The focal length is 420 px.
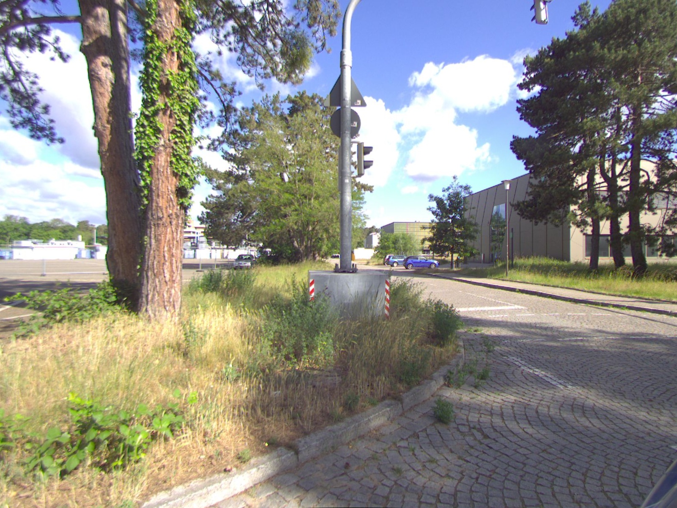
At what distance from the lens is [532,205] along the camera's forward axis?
26.4 meters

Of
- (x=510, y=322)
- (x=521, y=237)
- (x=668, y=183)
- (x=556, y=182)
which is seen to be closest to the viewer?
(x=510, y=322)

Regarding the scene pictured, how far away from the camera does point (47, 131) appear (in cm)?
1224

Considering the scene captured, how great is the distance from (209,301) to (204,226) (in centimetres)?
4217

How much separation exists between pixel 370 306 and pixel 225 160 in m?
45.0

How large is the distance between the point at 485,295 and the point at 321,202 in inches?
947

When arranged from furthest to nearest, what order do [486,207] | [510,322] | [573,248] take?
[486,207]
[573,248]
[510,322]

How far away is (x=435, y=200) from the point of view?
34.9 m

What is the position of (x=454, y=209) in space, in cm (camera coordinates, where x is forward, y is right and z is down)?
(3427, 957, -355)

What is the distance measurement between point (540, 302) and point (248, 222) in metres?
34.1

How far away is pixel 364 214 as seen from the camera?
37.6 m

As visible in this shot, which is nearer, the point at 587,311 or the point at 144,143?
the point at 144,143

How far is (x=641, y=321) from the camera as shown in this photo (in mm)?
9187

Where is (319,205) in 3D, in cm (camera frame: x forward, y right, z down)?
(3448, -152, -384)

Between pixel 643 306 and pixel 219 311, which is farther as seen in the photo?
pixel 643 306

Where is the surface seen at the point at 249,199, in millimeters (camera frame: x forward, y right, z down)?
(37569, -7838, -4684)

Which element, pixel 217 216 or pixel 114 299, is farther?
pixel 217 216

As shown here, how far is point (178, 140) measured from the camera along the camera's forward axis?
7048 mm

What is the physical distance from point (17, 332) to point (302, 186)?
36.8 metres

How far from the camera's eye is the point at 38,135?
492 inches

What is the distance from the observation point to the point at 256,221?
142 ft

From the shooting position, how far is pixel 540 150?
25.1m

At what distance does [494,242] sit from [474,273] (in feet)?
83.9
